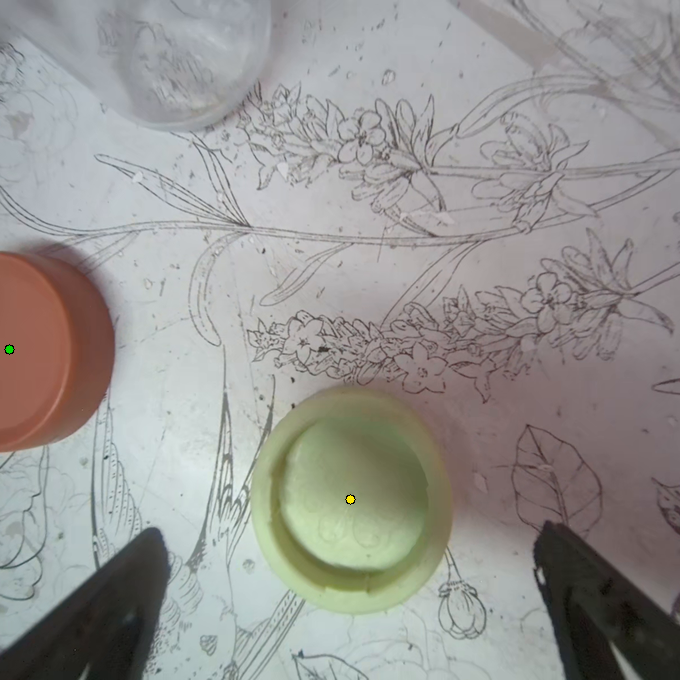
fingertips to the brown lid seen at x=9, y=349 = 17 cm
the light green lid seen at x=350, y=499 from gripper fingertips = 6 cm
